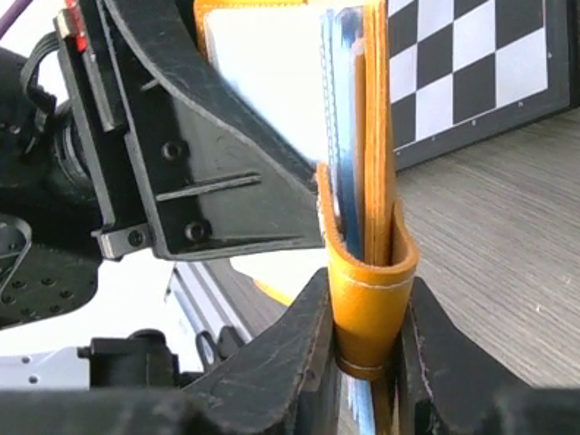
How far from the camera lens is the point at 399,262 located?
116 mm

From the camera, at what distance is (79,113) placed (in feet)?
0.78

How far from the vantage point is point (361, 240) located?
0.12m

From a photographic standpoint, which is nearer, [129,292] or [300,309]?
[300,309]

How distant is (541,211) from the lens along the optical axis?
324 mm

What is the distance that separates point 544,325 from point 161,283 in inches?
24.41

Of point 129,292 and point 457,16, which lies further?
point 129,292

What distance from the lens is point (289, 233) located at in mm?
198

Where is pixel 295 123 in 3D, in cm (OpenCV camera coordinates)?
(0.2, -2.8, 19.4)

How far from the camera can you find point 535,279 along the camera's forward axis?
32.0 centimetres

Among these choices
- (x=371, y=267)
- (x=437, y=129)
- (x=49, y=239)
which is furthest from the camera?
(x=437, y=129)

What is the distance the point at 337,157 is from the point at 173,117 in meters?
0.12

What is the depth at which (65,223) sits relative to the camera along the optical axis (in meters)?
0.33

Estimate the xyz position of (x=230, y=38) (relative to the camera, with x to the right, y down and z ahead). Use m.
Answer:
(-0.018, -0.057, 0.205)

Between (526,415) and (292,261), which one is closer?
(526,415)

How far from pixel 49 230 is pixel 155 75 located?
0.14 meters

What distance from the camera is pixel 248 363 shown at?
0.298 ft

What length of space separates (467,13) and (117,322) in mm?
628

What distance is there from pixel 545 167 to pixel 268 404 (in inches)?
11.52

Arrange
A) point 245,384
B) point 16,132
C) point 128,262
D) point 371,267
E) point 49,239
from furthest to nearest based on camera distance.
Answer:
point 128,262 > point 49,239 > point 16,132 > point 371,267 > point 245,384

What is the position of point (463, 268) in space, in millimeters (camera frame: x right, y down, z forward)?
(105, 31, 370)

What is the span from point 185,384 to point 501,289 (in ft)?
1.12

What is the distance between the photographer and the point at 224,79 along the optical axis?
213mm
